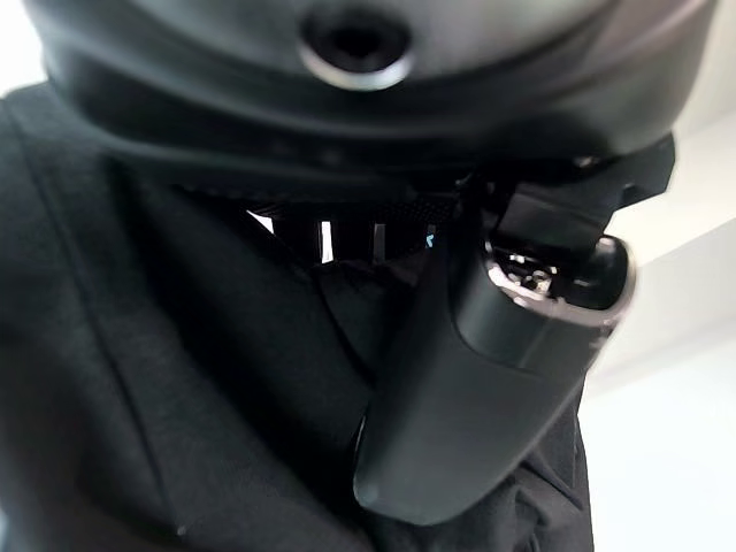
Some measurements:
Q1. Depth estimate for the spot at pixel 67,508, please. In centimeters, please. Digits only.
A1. 8.3

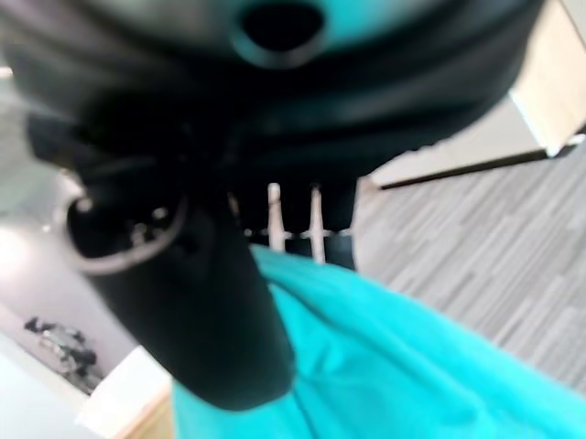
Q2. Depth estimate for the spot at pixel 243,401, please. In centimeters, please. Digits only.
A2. 8.6

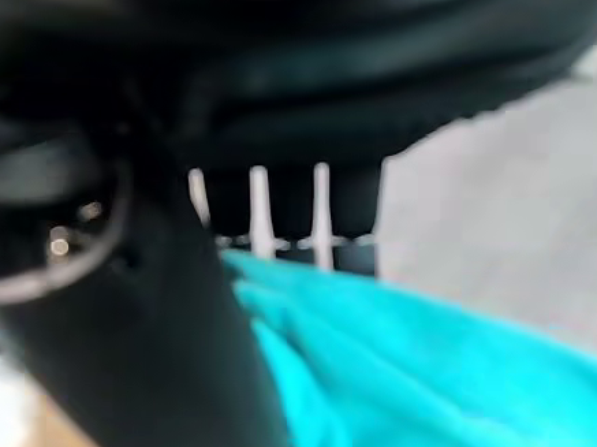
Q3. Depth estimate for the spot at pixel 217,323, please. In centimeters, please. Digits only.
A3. 7.5

